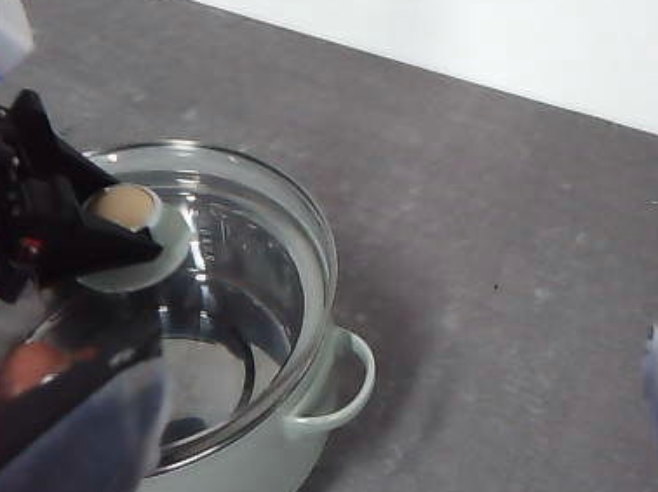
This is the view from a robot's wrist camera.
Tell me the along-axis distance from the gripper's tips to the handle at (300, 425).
The approach depth from the fingertips to the handle at (300, 425) is about 24.9 centimeters.
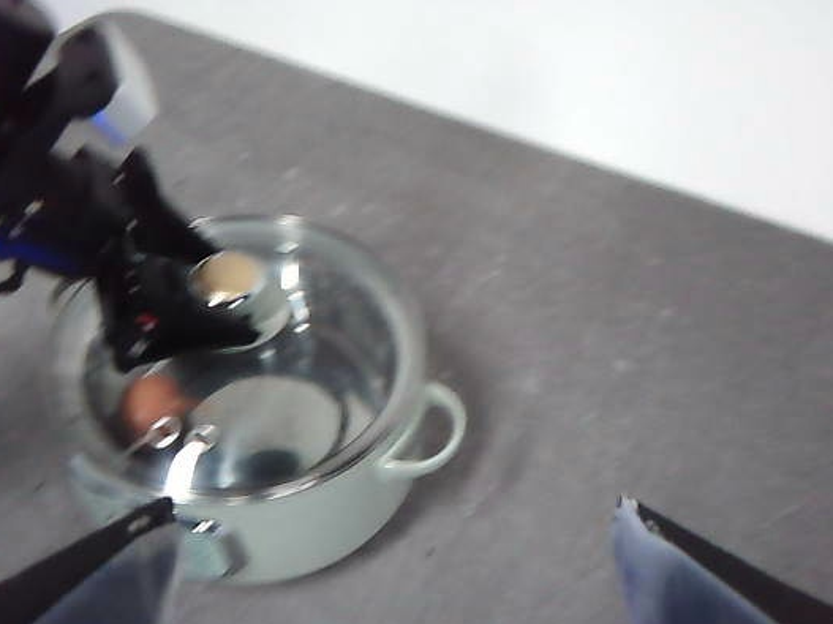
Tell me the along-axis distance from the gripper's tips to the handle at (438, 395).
The approach depth from the fingertips to the handle at (438, 395) is about 31.1 centimeters.
